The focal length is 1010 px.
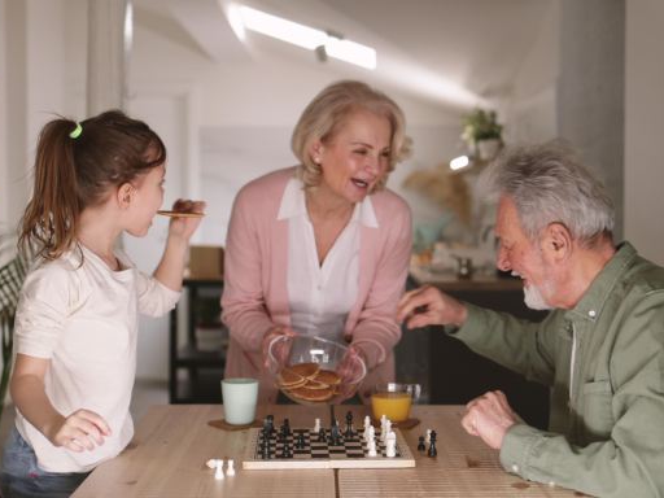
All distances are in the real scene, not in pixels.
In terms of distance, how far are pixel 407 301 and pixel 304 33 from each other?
182 inches

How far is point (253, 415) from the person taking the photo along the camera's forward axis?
2131mm

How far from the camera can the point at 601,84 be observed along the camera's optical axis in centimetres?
464

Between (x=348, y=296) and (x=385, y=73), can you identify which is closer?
(x=348, y=296)

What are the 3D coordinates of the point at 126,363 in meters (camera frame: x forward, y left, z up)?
(1.87, 0.38, -0.21)

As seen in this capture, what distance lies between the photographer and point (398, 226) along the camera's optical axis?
2.64 m

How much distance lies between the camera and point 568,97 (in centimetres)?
511

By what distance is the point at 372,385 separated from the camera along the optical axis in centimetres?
259

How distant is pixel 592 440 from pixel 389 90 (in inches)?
260

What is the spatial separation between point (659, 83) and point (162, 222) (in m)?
5.09

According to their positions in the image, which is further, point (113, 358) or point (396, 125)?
point (396, 125)

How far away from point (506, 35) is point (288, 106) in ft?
9.34

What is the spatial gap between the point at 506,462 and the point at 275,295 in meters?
1.04

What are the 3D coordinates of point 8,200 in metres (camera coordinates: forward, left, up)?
(6.45, 2.07, 0.31)

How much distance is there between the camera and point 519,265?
1.87 meters

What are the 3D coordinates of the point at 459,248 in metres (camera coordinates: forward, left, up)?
(7.20, -0.91, 0.00)

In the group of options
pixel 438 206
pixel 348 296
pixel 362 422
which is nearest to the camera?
pixel 362 422

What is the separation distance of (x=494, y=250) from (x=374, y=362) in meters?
3.50

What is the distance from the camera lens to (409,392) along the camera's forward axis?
2.14 metres

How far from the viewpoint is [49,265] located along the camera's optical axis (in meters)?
1.79

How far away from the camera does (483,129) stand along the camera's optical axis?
21.2 feet

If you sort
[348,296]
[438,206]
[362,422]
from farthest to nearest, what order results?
[438,206] → [348,296] → [362,422]

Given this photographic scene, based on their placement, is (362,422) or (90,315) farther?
(362,422)
